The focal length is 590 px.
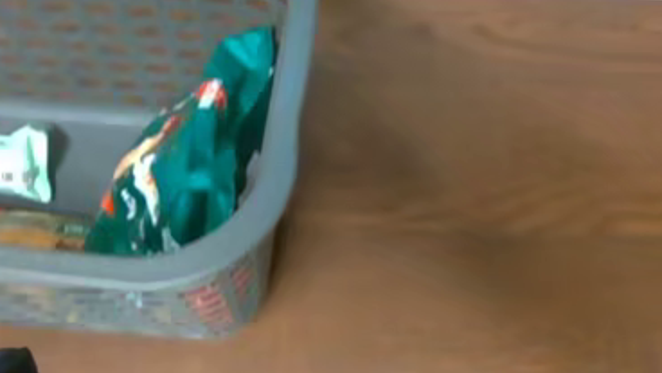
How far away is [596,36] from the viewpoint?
716 mm

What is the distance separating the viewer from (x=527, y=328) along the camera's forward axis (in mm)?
535

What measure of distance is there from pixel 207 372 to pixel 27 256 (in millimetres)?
260

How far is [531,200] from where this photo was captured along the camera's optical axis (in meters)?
0.60

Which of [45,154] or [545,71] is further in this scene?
[545,71]

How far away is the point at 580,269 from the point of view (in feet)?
1.85

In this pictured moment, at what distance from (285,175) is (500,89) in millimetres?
444

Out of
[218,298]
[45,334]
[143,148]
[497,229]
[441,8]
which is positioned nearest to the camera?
[218,298]

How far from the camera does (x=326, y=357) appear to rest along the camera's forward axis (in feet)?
1.73

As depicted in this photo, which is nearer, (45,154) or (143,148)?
(143,148)

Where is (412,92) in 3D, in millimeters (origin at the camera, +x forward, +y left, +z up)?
(674, -96, 109)

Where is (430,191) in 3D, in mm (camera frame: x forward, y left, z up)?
(608, -106, -6)

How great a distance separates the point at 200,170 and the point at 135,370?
0.748 ft

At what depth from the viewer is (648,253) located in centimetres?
57.1

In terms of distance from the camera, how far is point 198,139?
1.330 feet

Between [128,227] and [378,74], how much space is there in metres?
0.36

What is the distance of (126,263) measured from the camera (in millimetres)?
297

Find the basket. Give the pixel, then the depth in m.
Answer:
[69, 267], 0.295 m
